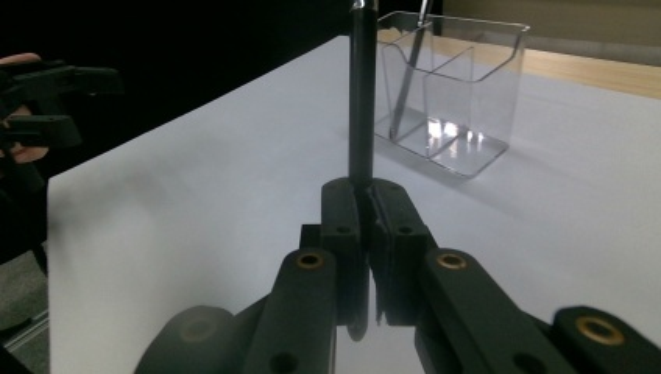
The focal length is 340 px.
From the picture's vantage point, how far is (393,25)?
307 millimetres

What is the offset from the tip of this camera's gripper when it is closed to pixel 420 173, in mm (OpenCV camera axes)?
(68, -17, 177)

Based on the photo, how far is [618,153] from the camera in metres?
0.255

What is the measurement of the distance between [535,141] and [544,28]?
1.311m

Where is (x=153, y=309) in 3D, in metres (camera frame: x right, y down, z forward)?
(-0.130, 0.091, 0.248)

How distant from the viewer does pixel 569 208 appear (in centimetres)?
23.0

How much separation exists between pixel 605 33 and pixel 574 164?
1.279 metres

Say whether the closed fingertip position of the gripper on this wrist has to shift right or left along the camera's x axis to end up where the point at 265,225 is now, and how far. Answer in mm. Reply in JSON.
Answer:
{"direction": "left", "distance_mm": 63}

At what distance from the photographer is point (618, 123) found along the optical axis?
278 millimetres

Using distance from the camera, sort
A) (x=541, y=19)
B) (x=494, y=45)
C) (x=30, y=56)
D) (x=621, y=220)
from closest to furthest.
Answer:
(x=621, y=220) < (x=494, y=45) < (x=30, y=56) < (x=541, y=19)

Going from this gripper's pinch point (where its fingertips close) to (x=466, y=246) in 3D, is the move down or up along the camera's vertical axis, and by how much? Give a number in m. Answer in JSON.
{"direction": "down", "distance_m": 0.034}

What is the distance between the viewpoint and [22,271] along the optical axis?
134.4 cm

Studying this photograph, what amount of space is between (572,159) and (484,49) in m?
0.110

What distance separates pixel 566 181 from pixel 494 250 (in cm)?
8.5

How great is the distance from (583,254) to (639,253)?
0.094 ft

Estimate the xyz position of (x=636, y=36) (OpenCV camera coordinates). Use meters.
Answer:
(1.003, -0.489, 1.102)

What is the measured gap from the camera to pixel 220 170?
364mm

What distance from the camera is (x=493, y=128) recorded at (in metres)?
0.257

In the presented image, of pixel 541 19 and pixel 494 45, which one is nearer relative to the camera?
pixel 494 45

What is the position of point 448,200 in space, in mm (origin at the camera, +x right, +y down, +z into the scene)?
(91, 11, 261)

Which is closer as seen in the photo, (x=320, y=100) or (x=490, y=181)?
(x=490, y=181)

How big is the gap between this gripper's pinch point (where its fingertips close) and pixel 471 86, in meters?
0.152

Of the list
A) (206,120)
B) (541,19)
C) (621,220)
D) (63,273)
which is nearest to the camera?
(621,220)

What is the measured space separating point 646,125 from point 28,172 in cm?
54.2

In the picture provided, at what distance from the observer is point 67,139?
0.797 ft

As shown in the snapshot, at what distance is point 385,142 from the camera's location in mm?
332

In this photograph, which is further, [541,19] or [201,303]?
[541,19]
